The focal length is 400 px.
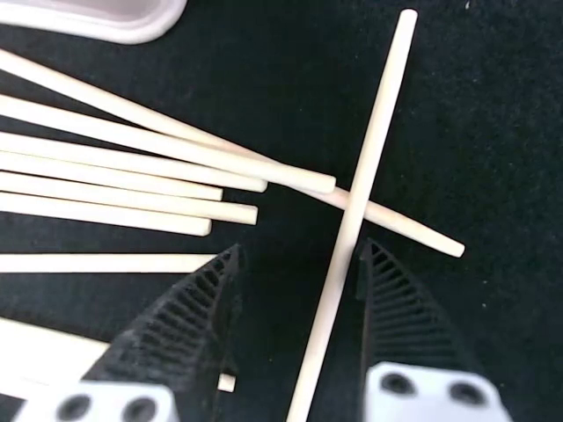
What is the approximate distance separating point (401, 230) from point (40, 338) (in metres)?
0.12

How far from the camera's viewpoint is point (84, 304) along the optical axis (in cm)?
12.9

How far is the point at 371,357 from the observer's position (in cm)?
8.5

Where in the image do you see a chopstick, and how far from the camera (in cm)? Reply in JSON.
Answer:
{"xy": [369, 149], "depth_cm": 12.2}

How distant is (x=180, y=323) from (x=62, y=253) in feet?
0.19

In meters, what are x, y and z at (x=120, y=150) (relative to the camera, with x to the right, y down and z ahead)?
(-0.049, -0.017, 0.126)

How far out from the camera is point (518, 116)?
125mm

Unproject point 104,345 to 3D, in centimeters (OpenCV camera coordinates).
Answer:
(-5.5, 4.4, 12.7)

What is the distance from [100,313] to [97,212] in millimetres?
33

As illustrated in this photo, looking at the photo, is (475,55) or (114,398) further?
(475,55)

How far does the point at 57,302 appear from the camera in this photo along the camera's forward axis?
12.9cm

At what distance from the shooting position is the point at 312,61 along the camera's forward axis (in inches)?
4.90

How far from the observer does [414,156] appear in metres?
0.13

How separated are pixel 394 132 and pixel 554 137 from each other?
0.05 m

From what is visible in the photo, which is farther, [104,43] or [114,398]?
[104,43]

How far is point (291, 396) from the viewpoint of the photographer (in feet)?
0.42

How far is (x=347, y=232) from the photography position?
123 millimetres
